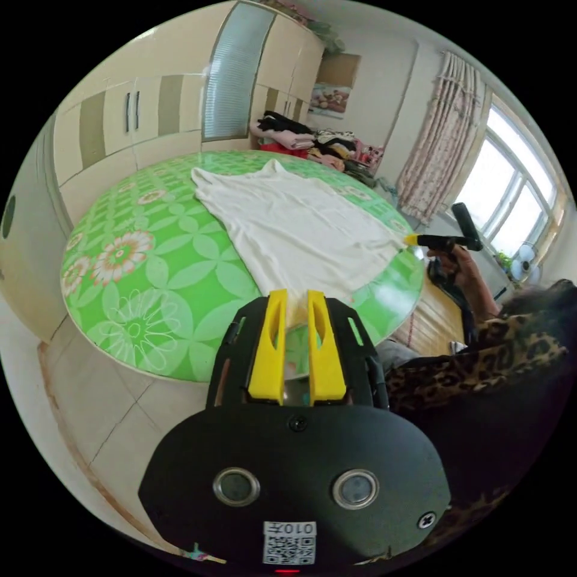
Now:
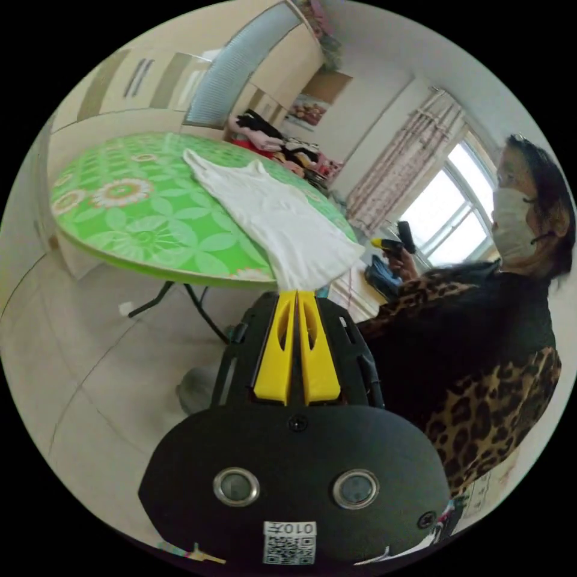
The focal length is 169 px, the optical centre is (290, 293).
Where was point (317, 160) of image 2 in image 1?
[355, 148]
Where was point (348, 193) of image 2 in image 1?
[397, 179]
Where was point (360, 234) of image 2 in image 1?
[416, 222]
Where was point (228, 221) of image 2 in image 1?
[238, 275]
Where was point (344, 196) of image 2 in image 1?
[393, 183]
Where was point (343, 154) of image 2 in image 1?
[381, 137]
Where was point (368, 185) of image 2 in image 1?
[416, 166]
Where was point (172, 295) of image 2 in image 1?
hidden
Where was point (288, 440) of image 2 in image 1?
on the gripper
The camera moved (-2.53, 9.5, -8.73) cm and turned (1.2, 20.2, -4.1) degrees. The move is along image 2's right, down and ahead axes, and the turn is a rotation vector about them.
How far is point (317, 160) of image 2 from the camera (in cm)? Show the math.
Match in image 1: (355, 148)
Lens distortion: too large to triangulate
Depth by eye ≈ 163.2 cm
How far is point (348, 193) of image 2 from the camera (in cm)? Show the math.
Match in image 1: (397, 179)
Lens distortion: too large to triangulate
Depth by eye ≈ 187.9 cm
